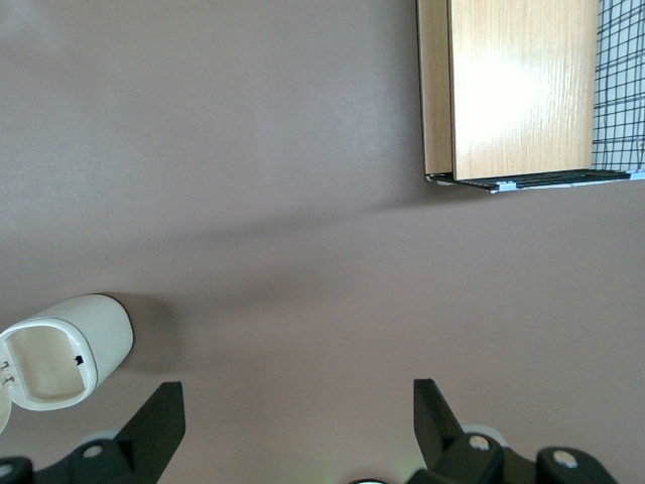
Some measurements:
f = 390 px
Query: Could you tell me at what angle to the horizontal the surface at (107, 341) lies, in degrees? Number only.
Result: 85
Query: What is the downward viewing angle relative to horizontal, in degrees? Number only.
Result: 78
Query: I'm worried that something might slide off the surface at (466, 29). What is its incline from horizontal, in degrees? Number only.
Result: 2
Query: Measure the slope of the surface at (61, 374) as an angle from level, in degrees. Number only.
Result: 6
